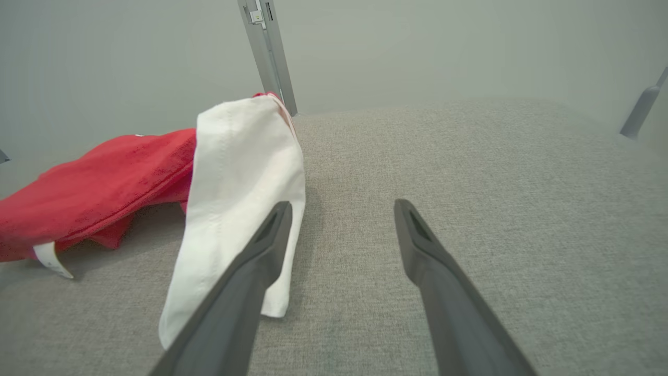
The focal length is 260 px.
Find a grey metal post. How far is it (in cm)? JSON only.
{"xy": [266, 52], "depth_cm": 60.4}
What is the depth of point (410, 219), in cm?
9.5
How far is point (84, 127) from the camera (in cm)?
72.0
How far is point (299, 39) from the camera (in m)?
0.58
